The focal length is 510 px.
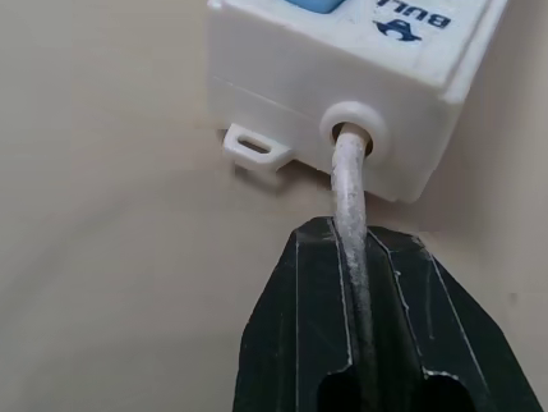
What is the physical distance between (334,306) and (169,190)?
0.228ft

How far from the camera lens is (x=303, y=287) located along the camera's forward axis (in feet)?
0.232

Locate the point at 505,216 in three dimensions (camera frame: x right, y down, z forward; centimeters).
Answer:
(6.5, 0.3, 13.7)

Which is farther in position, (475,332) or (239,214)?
(239,214)

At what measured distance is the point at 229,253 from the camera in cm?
11.7

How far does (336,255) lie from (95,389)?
2.09 inches

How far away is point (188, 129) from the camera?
5.39 inches

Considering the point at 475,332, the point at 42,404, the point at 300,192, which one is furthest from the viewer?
the point at 300,192

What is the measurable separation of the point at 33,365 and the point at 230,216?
2.00 inches

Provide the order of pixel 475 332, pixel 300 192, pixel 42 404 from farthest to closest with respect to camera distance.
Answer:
pixel 300 192 → pixel 42 404 → pixel 475 332

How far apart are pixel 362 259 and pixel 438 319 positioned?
0.023 metres

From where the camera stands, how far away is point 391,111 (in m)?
0.101

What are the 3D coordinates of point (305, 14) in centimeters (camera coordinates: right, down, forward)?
(0.7, -3.9, 10.3)

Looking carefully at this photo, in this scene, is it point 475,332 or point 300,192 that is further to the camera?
point 300,192

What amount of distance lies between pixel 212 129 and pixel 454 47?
0.067 meters

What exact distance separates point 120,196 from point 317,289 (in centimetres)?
6.8

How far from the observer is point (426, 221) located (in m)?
0.131

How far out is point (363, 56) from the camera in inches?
3.82

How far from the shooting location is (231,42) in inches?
4.20

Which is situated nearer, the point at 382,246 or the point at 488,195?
the point at 382,246

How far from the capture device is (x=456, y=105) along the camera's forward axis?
0.321 feet

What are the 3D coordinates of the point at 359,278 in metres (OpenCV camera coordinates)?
(0.014, 0.012, 0.083)

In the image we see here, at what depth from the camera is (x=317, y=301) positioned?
0.068m
